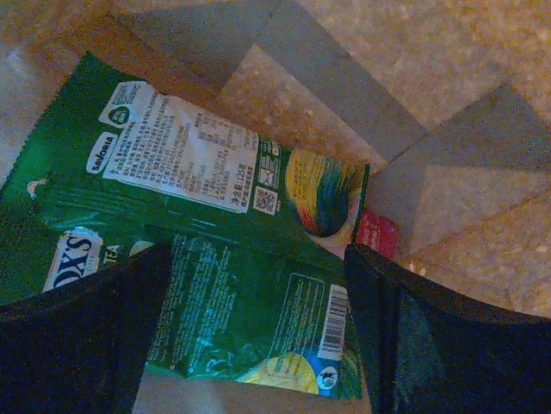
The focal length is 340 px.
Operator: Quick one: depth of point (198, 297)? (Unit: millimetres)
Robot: ~140 mm
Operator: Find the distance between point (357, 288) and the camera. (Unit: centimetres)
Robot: ~12 cm
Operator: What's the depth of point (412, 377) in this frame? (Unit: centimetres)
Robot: ~8 cm
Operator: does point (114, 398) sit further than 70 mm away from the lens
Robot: yes
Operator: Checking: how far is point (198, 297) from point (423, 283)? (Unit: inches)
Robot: ~3 in
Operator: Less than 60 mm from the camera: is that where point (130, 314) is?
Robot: no
